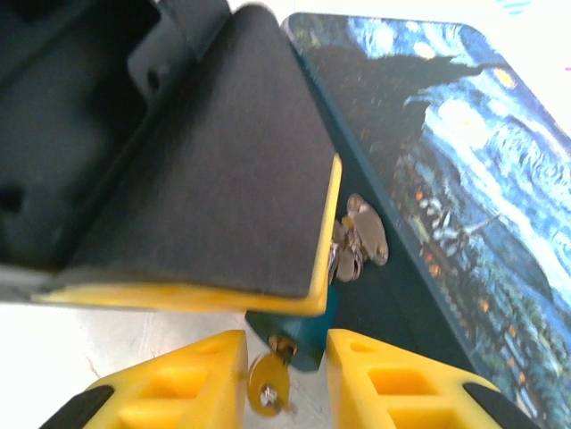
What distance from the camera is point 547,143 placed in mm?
154

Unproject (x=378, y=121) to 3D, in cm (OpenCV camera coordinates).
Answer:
(3.3, -3.2, 12.0)

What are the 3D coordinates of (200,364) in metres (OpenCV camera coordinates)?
(-0.017, 0.031, 0.073)

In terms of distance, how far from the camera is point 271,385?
0.089 m

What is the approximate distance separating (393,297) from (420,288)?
13mm

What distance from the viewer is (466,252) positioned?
0.345ft

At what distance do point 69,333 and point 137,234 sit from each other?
109 millimetres

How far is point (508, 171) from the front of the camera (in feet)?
0.441

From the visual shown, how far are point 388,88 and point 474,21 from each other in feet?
1.146

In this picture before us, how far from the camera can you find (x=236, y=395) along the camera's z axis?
0.080 metres

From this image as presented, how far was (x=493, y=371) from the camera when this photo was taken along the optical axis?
3.48 inches

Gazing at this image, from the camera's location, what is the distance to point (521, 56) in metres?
0.386

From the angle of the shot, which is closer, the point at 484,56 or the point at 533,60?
the point at 484,56

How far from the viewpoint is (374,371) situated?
71mm

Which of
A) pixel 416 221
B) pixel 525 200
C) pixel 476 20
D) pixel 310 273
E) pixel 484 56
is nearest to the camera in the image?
pixel 310 273

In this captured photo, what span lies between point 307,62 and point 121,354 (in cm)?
12.4

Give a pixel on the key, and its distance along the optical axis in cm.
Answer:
(267,386), 8.8 cm

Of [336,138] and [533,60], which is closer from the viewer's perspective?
[336,138]
